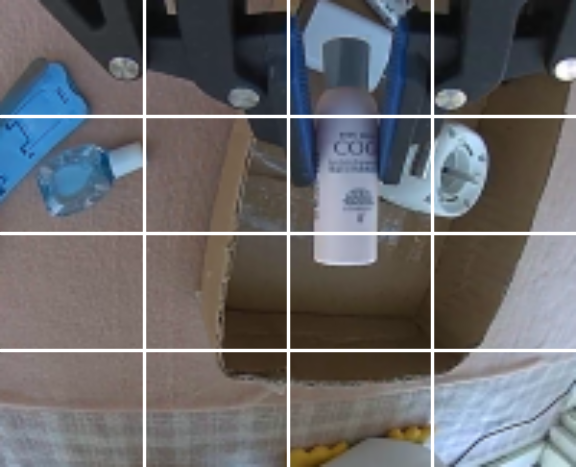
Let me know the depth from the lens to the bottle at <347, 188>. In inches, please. 4.4 in
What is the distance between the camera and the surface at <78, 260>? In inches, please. 7.6 in
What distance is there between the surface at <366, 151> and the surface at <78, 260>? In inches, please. 6.4 in
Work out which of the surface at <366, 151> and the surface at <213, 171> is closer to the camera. the surface at <366, 151>
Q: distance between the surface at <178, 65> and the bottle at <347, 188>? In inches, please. 2.3 in
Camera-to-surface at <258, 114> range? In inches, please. 3.6 in
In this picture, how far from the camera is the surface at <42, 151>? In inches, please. 6.5 in
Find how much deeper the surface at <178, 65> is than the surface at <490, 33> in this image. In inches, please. 0.9 in
